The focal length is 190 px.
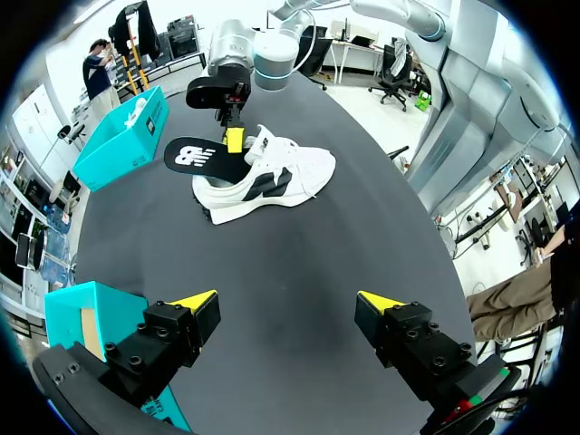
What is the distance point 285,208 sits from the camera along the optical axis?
376mm

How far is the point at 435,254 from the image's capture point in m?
0.334

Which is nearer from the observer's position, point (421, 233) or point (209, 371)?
point (209, 371)

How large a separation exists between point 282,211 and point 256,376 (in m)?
0.306

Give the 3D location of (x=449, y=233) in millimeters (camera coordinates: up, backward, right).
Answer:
(-67, -846, 961)

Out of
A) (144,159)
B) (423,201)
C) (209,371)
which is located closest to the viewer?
(209,371)

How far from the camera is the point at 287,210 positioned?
37.4cm

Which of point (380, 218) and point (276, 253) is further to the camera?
point (380, 218)

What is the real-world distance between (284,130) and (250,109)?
18.4 cm

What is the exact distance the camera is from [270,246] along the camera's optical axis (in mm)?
339

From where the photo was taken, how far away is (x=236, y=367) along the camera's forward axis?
0.774 ft

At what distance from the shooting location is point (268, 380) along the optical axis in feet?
0.750

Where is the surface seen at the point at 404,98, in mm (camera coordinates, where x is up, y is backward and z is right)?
(2019, -2203, 1893)

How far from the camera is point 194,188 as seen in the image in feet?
0.996

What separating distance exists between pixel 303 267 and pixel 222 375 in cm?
24.0

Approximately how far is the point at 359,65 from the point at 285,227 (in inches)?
167.42

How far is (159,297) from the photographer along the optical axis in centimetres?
28.0

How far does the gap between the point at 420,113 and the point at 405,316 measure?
139.91 inches

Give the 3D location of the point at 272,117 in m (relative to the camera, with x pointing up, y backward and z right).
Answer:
(0.328, -0.535, -0.051)

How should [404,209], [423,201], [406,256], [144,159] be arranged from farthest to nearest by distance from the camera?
[423,201]
[144,159]
[404,209]
[406,256]

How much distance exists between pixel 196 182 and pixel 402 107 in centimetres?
325.5

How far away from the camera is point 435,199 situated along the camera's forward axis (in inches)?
25.11

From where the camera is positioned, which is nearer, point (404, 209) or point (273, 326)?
point (273, 326)
